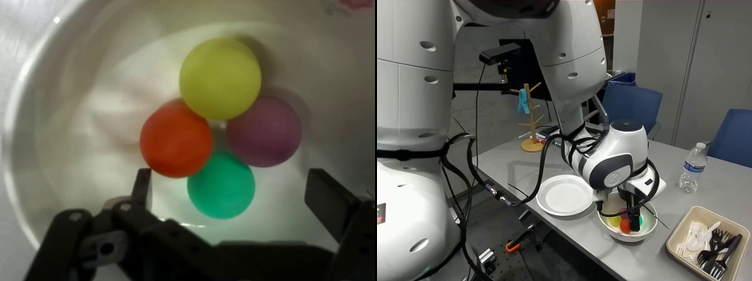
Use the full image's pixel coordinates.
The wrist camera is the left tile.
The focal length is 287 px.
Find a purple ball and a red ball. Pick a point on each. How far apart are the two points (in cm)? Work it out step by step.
Purple ball: pixel (263, 132), depth ≈ 14.8 cm
Red ball: pixel (176, 139), depth ≈ 14.1 cm
Offset across the image ≈ 4.5 cm
Depth offset = 14.8 − 14.1 = 0.7 cm
Straight-line distance = √(offset across the image² + depth offset²) = √(4.5² + 0.7²) = 4.6 cm
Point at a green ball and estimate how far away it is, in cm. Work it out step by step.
Location: (221, 186)
Opposite edges: (201, 213), (241, 163)
Size in pixels = √((241 − 201)² + (213 − 163)²) = 64 px
Physical size ≈ 3.7 cm
Depth = focal length × physical size / size in pixels = 287 × 3.7 / 64 = 16.6 cm
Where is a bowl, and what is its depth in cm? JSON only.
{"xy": [363, 74], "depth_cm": 13.4}
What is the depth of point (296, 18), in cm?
13.1
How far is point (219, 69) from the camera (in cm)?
12.9
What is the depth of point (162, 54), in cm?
14.6
